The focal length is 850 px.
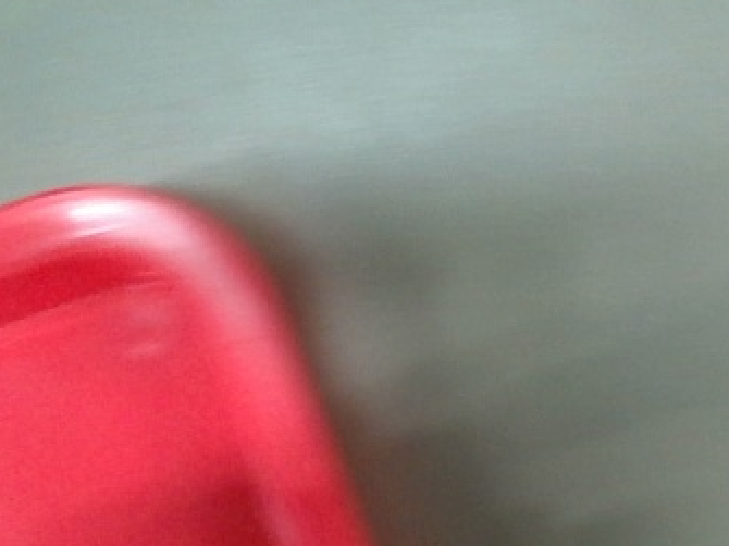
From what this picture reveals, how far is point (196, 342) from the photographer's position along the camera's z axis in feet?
0.701

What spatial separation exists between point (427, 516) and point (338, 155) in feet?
0.313

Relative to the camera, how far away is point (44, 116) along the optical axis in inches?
8.16

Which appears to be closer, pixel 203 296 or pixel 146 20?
pixel 203 296

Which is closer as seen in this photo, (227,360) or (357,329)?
(227,360)

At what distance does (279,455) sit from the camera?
7.46 inches

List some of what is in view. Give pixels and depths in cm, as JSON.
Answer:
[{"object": "red tray", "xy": [25, 484], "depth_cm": 21.9}]

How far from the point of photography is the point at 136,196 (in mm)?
180

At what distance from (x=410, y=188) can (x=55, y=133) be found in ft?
0.276

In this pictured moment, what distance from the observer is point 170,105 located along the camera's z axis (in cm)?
20.6

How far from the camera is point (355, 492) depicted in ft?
0.714

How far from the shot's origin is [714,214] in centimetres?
20.8

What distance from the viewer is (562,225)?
0.209 metres

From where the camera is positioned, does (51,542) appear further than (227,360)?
Yes

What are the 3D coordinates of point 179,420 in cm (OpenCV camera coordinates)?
(-4.6, 3.7, 21.6)

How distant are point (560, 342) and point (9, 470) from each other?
0.463ft

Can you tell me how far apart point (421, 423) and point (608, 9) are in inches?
4.46

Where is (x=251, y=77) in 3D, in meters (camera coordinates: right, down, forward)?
(-0.026, -0.046, 0.206)
